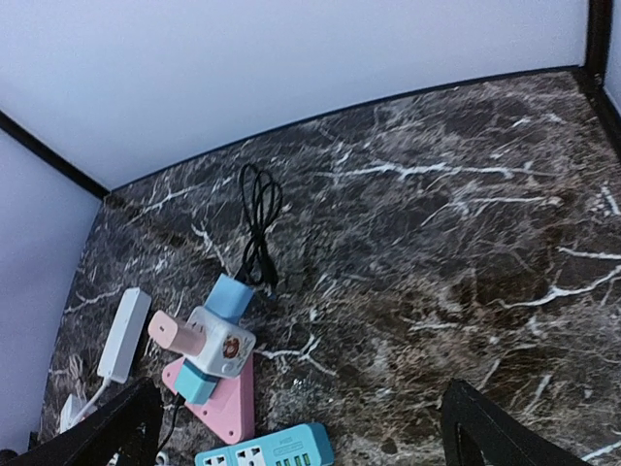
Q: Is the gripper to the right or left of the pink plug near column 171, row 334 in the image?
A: Right.
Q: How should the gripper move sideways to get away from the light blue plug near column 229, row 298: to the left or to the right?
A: Right.
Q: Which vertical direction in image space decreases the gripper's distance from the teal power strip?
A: Down.
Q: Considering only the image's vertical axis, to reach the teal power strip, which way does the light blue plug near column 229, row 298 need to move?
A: Down.
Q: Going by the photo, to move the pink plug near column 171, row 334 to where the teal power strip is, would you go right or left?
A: Right.
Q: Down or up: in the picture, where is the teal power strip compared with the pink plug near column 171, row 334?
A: Down.
